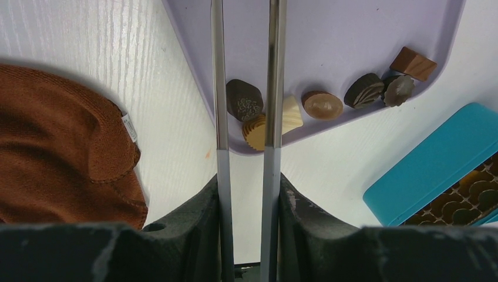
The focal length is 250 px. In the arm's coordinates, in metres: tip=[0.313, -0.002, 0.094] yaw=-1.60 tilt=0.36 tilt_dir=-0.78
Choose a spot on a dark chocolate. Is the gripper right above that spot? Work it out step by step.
Dark chocolate: at (244, 99)
Spot straight below the gripper: (227, 114)
Gap right in the picture ≈ 0.013 m
Gap up in the picture ≈ 0.014 m
Picture right, in the arm's axes = (cos(yaw), sin(yaw)) = (cos(-1.60), sin(-1.60)) = (-0.029, -1.000)
Picture up, in the arm's axes = (-sin(yaw), cos(yaw)) = (1.000, -0.029)
Move = gap right × picture right + gap up × picture up = 0.013 × (-0.029, -1.000) + 0.014 × (1.000, -0.029) = (0.014, -0.013) m
Goal = tip + move = (0.313, -0.002) + (0.014, -0.013) = (0.327, -0.015) m
Distance to move = √(0.014² + (-0.013)²) = 0.019 m
Lined up (within 0.02 m)? 0.019 < 0.02, so yes
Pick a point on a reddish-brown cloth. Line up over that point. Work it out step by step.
Reddish-brown cloth: at (70, 153)
Spot straight below the gripper: (227, 114)
Gap right in the picture ≈ -0.126 m
Gap up in the picture ≈ -0.021 m
Picture right, in the arm's axes = (cos(yaw), sin(yaw)) = (cos(-1.60), sin(-1.60)) = (-0.029, -1.000)
Picture up, in the arm's axes = (-sin(yaw), cos(yaw)) = (1.000, -0.029)
Move = gap right × picture right + gap up × picture up = -0.126 × (-0.029, -1.000) + (-0.021) × (1.000, -0.029) = (-0.017, 0.127) m
Goal = tip + move = (0.313, -0.002) + (-0.017, 0.127) = (0.296, 0.125) m
Distance to move = √((-0.017)² + 0.127²) = 0.128 m
Lined up already (within 0.02 m)? 0.128 ≥ 0.02, so no
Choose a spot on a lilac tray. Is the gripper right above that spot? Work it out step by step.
Lilac tray: at (348, 34)
Spot straight below the gripper: (227, 114)
Gap right in the picture ≈ 0.103 m
Gap up in the picture ≈ 0.053 m
Picture right, in the arm's axes = (cos(yaw), sin(yaw)) = (cos(-1.60), sin(-1.60)) = (-0.029, -1.000)
Picture up, in the arm's axes = (-sin(yaw), cos(yaw)) = (1.000, -0.029)
Move = gap right × picture right + gap up × picture up = 0.103 × (-0.029, -1.000) + 0.053 × (1.000, -0.029) = (0.050, -0.105) m
Goal = tip + move = (0.313, -0.002) + (0.050, -0.105) = (0.363, -0.107) m
Distance to move = √(0.050² + (-0.105)²) = 0.116 m
Lined up (within 0.02 m)? 0.116 ≥ 0.02, so no
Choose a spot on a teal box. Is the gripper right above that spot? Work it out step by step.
Teal box: at (460, 145)
Spot straight below the gripper: (227, 114)
Gap right in the picture ≈ 0.258 m
Gap up in the picture ≈ -0.068 m
Picture right, in the arm's axes = (cos(yaw), sin(yaw)) = (cos(-1.60), sin(-1.60)) = (-0.029, -1.000)
Picture up, in the arm's axes = (-sin(yaw), cos(yaw)) = (1.000, -0.029)
Move = gap right × picture right + gap up × picture up = 0.258 × (-0.029, -1.000) + (-0.068) × (1.000, -0.029) = (-0.075, -0.256) m
Goal = tip + move = (0.313, -0.002) + (-0.075, -0.256) = (0.238, -0.258) m
Distance to move = √((-0.075)² + (-0.256)²) = 0.267 m
Lined up (within 0.02 m)? 0.267 ≥ 0.02, so no
